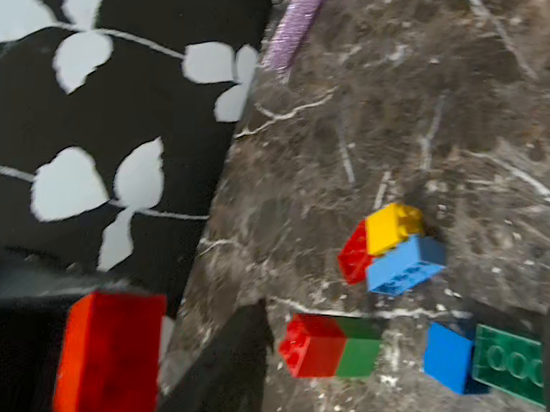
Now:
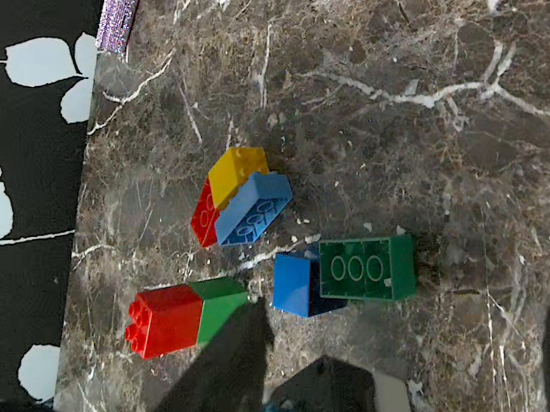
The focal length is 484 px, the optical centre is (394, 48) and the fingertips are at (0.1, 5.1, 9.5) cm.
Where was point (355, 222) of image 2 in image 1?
[512, 315]
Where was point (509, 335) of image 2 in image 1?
out of view
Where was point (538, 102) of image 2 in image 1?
out of view
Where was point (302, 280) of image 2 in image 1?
[462, 359]
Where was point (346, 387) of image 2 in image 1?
out of view
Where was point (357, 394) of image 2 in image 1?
out of view
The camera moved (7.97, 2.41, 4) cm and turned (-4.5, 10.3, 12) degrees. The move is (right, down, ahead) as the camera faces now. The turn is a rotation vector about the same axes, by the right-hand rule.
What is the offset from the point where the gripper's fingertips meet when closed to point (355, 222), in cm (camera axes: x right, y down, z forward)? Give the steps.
Same point in image 1: (512, 315)
Lens distortion: small
With the camera's turn undone = (512, 315) rotated by (4.5, -10.3, -12) degrees = (466, 240)
Shift in x = 466 - 355 = 111 px
Pixels from centre = 466 - 394 = 72 px
Depth = (focal length · move right - pixels from centre · move ahead) / shift = (484 · 7.97 - 72 · 4) / 111 = (3857.48 - 288) / 111 = 3569.48 / 111 = 32.2 cm
Right of the camera ≈ -2.6 cm
Down from the camera ≈ 10.8 cm
Offset = (right, down, depth) - fingertips = (-2.6, 10.8, 32.2) - (0.1, 5.1, 9.5) = (-2.7, 5.7, 22.7) cm
Between the fingers? no
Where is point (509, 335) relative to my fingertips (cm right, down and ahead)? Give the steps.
Same point in image 1: out of view, so can't triangulate
Estimated depth ≈ 24.6 cm
Right of the camera ≈ 5.8 cm
Down from the camera ≈ 13.6 cm
Offset = (right, down, depth) - fingertips = (5.8, 13.6, 24.6) - (0.1, 5.1, 9.5) = (5.7, 8.5, 15.1) cm
Between the fingers? no
